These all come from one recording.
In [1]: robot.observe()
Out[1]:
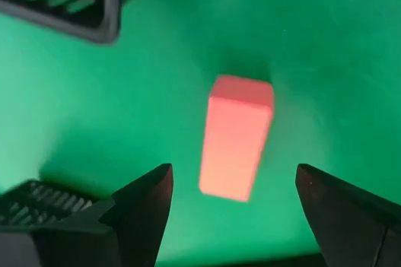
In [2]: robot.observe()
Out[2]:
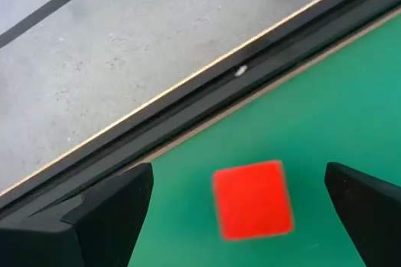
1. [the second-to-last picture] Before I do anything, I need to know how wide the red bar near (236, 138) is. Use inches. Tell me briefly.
A grasp on the red bar near (236, 138) requires a jaw opening of about 1.2 inches.
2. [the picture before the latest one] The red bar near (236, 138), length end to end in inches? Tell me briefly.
The longest side of the red bar near (236, 138) is approximately 2.8 inches.
